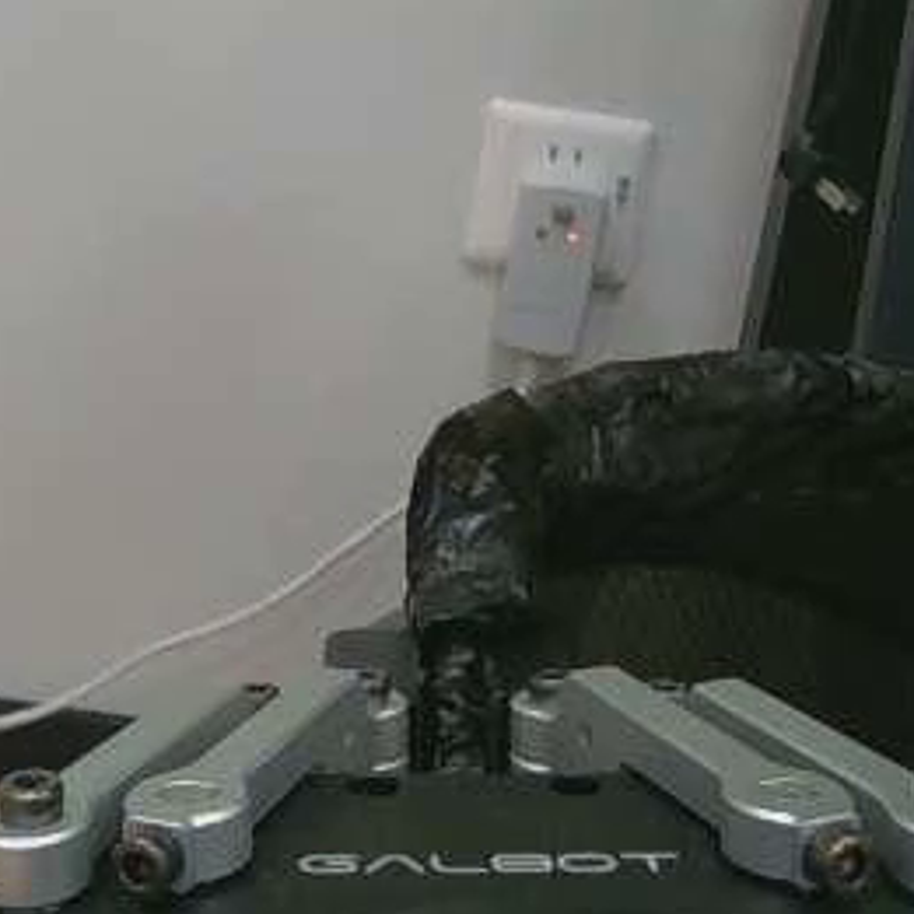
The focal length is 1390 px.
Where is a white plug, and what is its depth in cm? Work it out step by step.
Location: (558, 222)
Endpoints: (532, 351), (565, 186)
Apparent size = √((565 - 532)² + (351 - 186)²) = 168 px
Physical size ≈ 8.4 cm
Depth = focal length × physical size / apparent size = 1390 × 8.4 / 168 = 69.5 cm
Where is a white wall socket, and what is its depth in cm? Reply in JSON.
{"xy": [565, 145], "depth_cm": 69.8}
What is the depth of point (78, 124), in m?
0.712
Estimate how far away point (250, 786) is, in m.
0.155
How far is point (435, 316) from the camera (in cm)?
73.1
